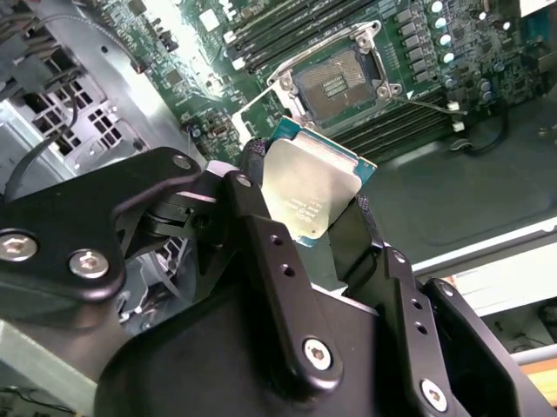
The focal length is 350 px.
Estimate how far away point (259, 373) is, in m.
0.062
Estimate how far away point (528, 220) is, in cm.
21.1
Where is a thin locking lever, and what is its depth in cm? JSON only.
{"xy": [425, 102], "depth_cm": 30.4}
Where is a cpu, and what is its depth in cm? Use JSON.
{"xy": [309, 187], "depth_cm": 14.8}
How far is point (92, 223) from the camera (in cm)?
7.0
